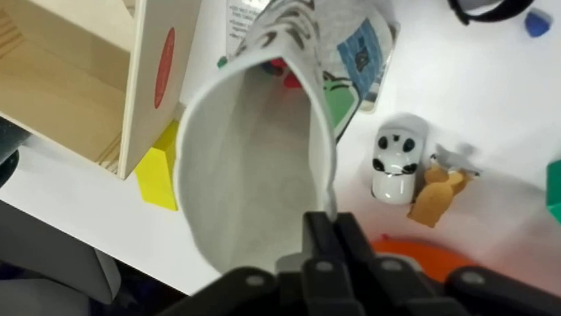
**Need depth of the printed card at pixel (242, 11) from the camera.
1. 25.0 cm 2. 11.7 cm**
1.

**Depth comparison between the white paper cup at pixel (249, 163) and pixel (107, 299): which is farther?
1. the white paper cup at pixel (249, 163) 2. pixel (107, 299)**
2.

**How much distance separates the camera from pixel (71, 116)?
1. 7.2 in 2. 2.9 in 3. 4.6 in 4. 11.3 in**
4.

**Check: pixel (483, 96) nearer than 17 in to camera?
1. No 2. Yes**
2.

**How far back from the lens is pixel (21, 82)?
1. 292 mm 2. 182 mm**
1.

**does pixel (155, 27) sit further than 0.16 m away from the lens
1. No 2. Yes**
2.

